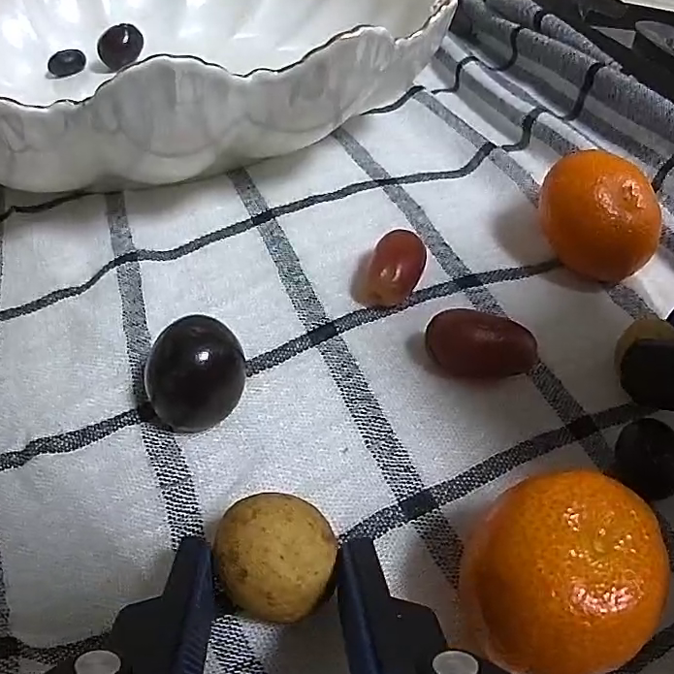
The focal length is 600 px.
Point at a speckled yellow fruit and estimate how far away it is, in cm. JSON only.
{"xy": [275, 556], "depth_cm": 11.2}
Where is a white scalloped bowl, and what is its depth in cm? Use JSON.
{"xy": [126, 130], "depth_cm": 16.2}
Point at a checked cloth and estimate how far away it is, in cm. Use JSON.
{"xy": [49, 479], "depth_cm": 14.6}
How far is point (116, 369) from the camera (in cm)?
16.8
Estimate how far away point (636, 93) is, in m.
0.21
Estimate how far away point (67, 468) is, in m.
0.15
